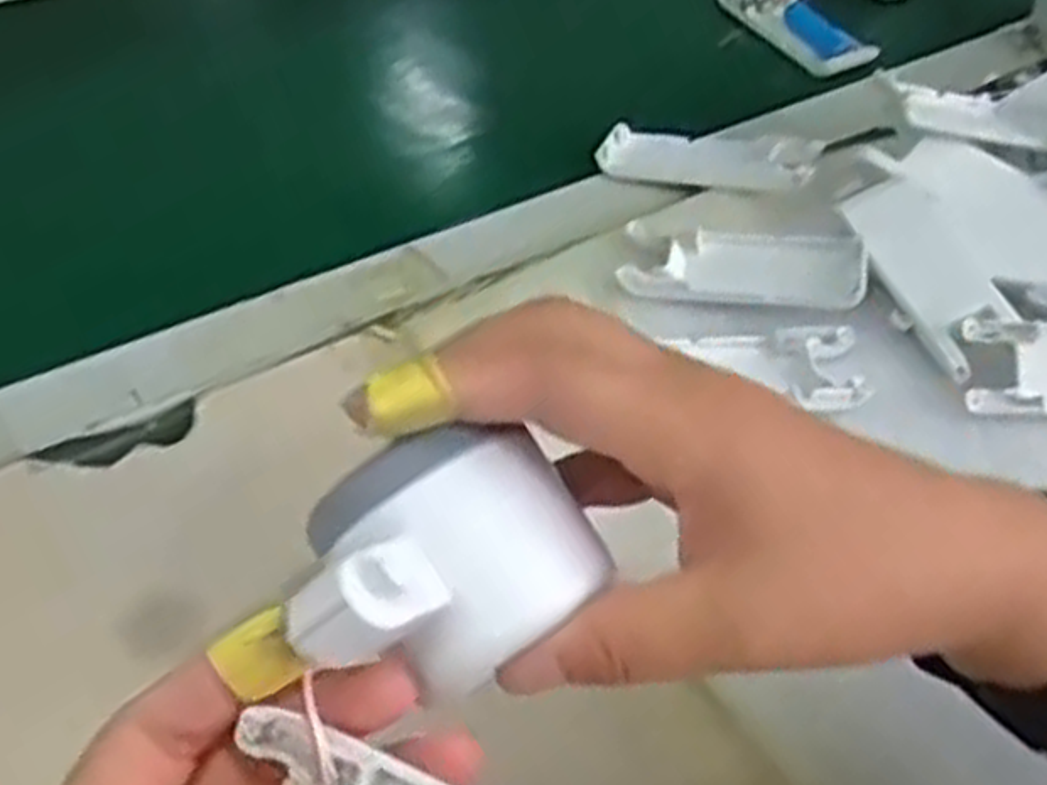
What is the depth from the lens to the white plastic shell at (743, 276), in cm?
56.7
